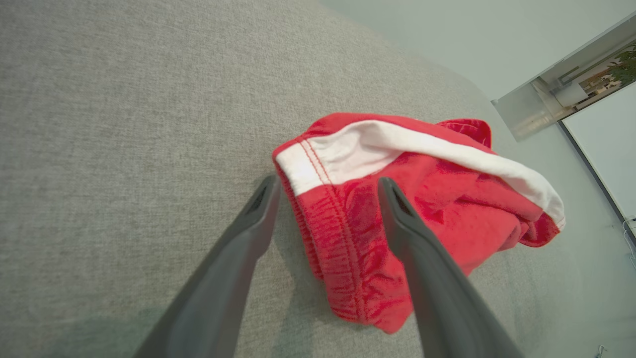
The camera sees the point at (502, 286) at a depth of 23 centimetres.
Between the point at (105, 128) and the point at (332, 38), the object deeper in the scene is the point at (332, 38).
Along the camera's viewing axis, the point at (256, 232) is 8 centimetres out.
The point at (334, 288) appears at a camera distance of 11 centimetres.
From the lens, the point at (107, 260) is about 9 centimetres away.
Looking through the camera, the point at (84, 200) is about 10 centimetres away.
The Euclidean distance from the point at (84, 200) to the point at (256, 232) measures 8 centimetres.
